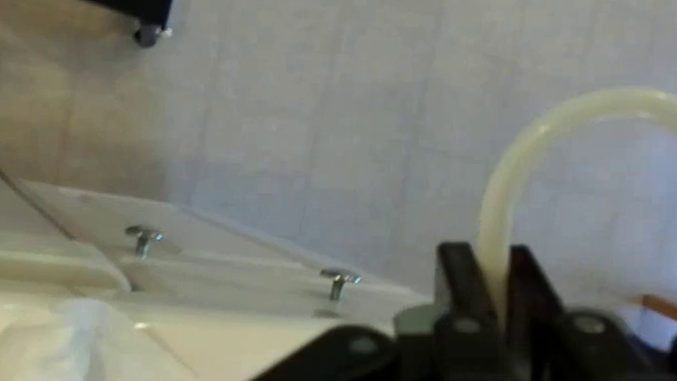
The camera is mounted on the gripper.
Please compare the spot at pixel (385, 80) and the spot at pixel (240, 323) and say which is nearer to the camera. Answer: The spot at pixel (240, 323)
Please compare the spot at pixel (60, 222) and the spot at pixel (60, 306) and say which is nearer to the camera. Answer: The spot at pixel (60, 306)
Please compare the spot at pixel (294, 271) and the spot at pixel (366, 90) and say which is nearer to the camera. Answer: The spot at pixel (294, 271)
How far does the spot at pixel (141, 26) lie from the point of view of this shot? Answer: Roughly 122.3 centimeters
